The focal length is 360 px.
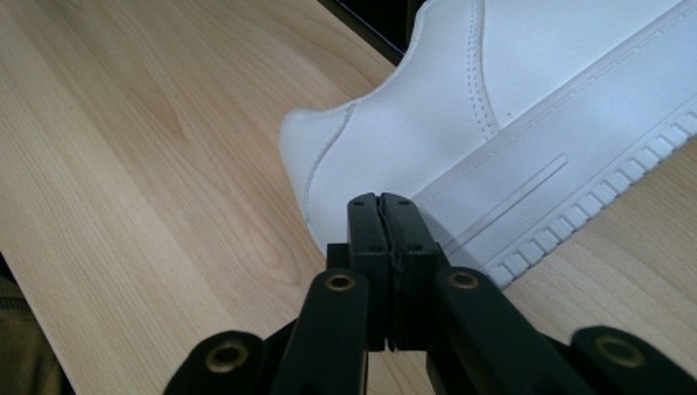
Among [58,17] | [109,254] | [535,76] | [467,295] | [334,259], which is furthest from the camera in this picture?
[58,17]

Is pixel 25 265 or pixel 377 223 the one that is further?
pixel 25 265

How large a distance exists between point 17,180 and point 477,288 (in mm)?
277

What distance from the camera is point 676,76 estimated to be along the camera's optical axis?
102 millimetres

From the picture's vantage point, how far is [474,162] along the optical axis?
0.090 metres

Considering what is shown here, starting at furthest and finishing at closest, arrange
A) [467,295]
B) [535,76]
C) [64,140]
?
[64,140]
[535,76]
[467,295]

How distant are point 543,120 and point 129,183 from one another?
21.6 cm

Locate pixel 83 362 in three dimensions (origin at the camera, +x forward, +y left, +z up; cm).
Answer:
(18.2, 13.6, -8.5)

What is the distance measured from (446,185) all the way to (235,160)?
0.494 ft

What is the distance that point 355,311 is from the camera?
61mm

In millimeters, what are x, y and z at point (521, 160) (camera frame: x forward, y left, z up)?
(96, -47, 10)

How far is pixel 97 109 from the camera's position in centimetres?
23.0

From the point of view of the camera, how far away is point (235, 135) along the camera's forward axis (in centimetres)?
21.4

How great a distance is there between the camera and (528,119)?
0.093 meters

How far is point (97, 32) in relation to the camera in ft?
0.830

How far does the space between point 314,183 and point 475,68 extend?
2.53 inches

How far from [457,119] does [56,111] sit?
0.264 m

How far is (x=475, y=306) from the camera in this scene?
0.061 m

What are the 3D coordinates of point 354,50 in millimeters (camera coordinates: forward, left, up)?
(226, -4, 93)

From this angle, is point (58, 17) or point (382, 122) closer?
point (382, 122)

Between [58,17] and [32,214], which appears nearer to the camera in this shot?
[32,214]

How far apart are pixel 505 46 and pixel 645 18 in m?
0.039

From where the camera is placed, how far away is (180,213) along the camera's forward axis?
0.202 m
